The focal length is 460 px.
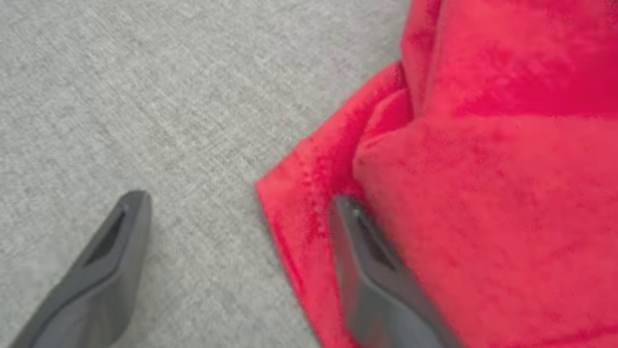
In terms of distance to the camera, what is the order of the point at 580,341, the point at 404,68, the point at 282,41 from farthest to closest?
the point at 282,41
the point at 404,68
the point at 580,341

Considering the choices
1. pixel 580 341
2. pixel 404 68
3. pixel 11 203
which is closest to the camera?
pixel 580 341

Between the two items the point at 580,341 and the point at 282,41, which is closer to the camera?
the point at 580,341

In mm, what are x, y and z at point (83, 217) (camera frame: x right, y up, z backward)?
(-54, -10, -103)

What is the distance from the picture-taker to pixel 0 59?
0.129 meters

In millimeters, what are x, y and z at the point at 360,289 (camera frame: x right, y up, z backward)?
(9, -21, -84)

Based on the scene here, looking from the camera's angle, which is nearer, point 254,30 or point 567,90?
point 567,90

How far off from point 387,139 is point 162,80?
7.3 centimetres

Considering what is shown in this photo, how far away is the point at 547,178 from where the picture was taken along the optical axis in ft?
0.280

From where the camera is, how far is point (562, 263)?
8.4cm

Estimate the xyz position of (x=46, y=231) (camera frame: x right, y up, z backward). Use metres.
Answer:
(-0.062, -0.014, -0.100)

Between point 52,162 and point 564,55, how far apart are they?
121 millimetres

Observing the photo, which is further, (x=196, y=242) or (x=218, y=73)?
(x=218, y=73)

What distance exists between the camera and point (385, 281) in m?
0.083

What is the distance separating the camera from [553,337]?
3.22 inches

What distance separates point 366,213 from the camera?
9.9 cm

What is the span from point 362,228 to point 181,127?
0.058 m

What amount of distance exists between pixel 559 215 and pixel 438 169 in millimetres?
21

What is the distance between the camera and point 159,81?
13.1 centimetres

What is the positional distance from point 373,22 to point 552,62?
7.3cm

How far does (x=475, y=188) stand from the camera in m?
0.087

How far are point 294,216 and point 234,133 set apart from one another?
3.1 centimetres

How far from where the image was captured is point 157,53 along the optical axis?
13.8 cm
